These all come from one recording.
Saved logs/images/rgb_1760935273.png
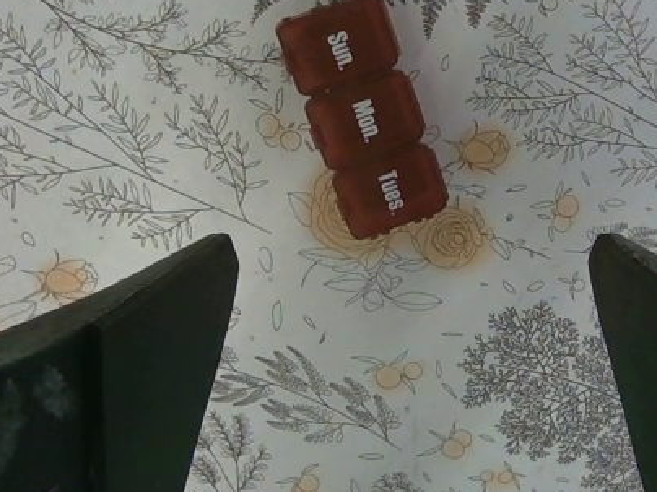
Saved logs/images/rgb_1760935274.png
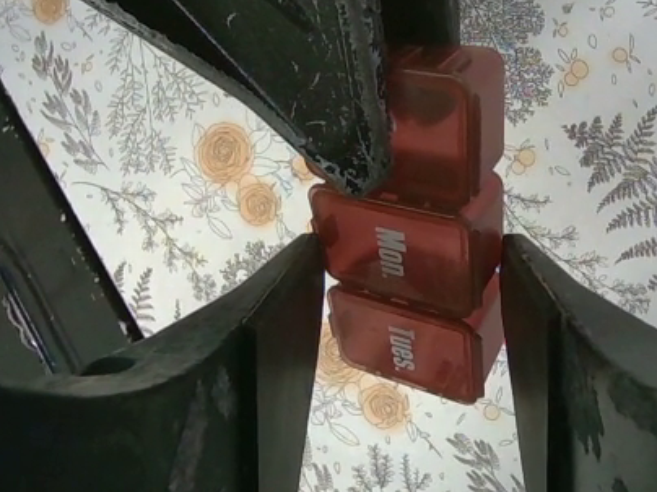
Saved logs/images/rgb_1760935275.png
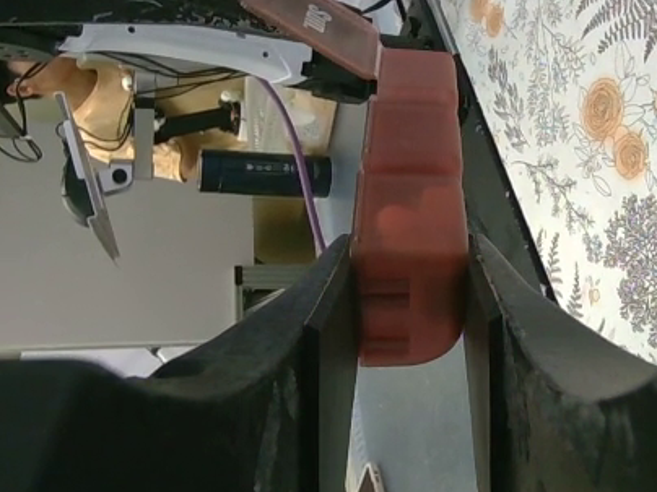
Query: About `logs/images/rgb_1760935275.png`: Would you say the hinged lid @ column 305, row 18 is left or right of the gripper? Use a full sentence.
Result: To center on the hinged lid @ column 305, row 18, the arm must translate left.
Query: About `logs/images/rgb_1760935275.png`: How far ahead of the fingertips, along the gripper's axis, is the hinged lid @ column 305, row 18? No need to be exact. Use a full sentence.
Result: Along the gripper's pointing direction, the hinged lid @ column 305, row 18 lies ahead of the fingertips by 6 centimeters.
